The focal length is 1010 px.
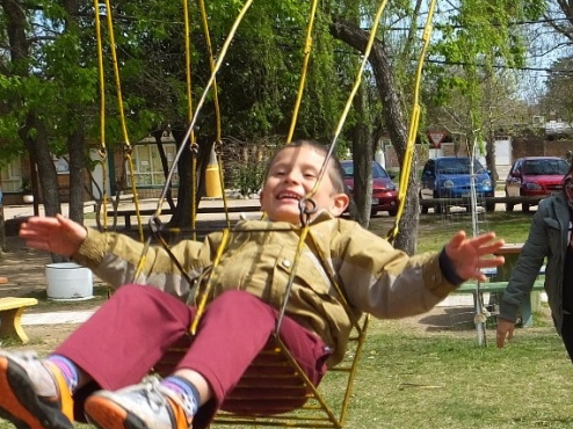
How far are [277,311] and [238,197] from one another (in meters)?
36.2

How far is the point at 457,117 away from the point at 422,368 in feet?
62.2

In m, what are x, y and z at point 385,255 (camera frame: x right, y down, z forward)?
(0.34, 0.14, 3.46)

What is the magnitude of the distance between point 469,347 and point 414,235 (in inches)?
269

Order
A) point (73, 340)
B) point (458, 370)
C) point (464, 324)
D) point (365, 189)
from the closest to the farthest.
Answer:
point (73, 340), point (458, 370), point (464, 324), point (365, 189)

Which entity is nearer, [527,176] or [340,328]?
[340,328]

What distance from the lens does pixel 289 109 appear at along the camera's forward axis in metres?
21.7

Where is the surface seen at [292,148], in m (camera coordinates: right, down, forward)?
(0.03, -0.24, 3.80)

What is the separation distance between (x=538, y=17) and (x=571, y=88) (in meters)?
18.9

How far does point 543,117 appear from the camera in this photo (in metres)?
50.2

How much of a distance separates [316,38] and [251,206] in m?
18.1

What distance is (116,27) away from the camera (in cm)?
1529

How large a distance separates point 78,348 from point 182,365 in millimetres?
322

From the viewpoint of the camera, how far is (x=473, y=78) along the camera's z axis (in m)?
15.8

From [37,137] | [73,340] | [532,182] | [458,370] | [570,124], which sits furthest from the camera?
[570,124]

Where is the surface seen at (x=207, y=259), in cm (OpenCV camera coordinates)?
(-28, 16, 368)

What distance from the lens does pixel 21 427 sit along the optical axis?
9.41ft

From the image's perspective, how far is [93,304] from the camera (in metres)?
13.5

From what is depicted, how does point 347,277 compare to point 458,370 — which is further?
point 458,370

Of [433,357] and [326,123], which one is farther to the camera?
[326,123]

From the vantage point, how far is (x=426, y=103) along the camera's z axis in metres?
19.2

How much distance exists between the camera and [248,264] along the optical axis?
3433mm

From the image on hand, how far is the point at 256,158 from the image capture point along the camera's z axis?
118 ft
